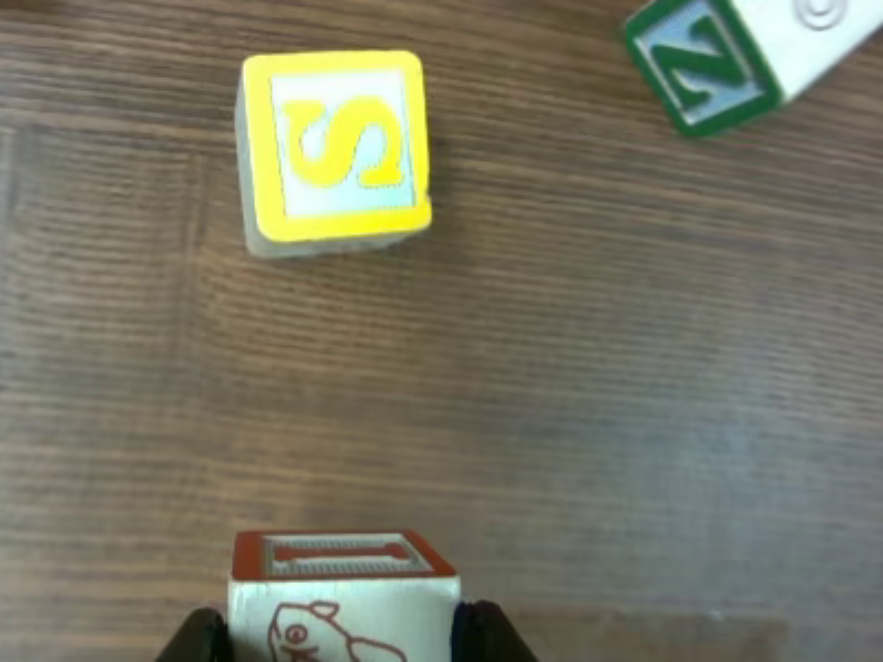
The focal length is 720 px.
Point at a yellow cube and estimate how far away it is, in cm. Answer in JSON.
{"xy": [330, 105], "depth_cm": 12.1}
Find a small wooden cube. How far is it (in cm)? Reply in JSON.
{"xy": [733, 49], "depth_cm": 13.4}
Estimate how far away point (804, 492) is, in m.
0.178
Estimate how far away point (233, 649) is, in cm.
9.1
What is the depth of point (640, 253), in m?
0.165
